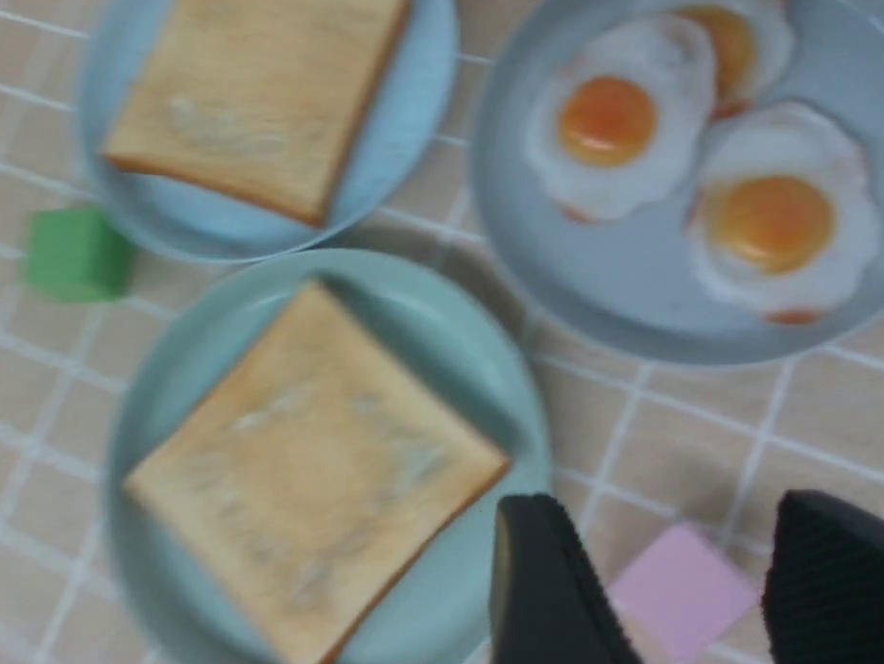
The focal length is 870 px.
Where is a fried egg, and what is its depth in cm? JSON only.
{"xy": [785, 218], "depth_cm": 33.8}
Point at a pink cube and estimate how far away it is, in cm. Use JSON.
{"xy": [683, 591], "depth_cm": 29.6}
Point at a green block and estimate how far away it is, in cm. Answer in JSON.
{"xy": [78, 259], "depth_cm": 39.0}
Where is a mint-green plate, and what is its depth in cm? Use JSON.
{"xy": [423, 631], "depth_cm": 34.6}
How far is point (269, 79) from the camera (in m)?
0.402
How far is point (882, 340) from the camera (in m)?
0.327
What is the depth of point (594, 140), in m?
0.365
